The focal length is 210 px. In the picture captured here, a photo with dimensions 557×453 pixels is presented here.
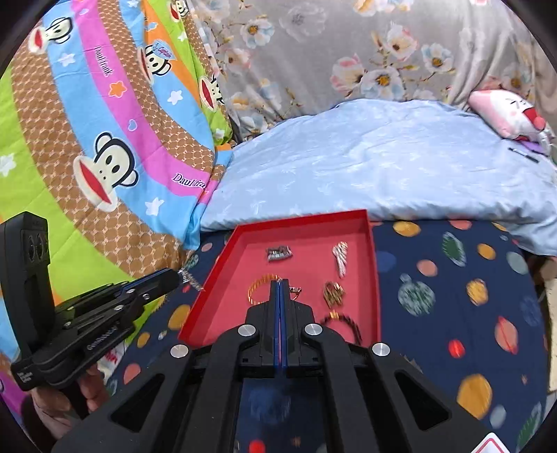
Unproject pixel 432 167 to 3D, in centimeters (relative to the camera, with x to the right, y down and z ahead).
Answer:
(34.8, -15.3, 38.4)

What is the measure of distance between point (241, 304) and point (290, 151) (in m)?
0.539

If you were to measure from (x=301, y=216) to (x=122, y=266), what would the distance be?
38.7 cm

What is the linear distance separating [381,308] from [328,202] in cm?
22.0

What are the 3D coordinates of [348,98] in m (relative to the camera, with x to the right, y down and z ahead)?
(0.338, -0.672, 0.873)

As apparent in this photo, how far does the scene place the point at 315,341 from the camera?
72 mm

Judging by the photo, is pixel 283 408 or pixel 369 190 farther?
pixel 369 190

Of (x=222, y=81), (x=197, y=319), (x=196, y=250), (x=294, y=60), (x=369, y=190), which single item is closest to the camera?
(x=197, y=319)

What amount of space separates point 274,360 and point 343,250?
0.276m

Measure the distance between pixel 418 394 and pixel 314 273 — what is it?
11.00 inches

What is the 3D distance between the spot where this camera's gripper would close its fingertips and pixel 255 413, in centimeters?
17.4

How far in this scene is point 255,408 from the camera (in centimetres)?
18.5

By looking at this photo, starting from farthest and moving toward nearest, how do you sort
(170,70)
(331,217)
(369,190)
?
(170,70), (369,190), (331,217)

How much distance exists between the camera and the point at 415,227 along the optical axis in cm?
31.5

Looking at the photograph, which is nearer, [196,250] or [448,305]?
[448,305]

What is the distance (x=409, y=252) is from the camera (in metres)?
0.286

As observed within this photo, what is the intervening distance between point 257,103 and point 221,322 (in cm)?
108.6

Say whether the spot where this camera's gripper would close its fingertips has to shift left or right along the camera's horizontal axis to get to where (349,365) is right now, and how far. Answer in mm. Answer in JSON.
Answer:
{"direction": "right", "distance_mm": 22}

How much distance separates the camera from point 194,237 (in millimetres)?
489

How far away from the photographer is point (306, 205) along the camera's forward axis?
408 millimetres

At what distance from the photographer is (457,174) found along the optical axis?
33.7 cm

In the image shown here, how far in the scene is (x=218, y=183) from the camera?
633mm

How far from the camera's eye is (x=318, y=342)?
0.235 feet

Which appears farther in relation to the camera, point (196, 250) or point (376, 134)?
point (376, 134)

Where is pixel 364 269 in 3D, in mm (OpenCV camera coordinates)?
(123, 50, 294)

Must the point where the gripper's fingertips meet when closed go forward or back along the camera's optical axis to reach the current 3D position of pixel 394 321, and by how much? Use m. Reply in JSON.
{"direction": "forward", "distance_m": 0.088}

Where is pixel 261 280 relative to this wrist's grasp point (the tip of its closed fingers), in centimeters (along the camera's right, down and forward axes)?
(-3.1, 3.8, 21.3)
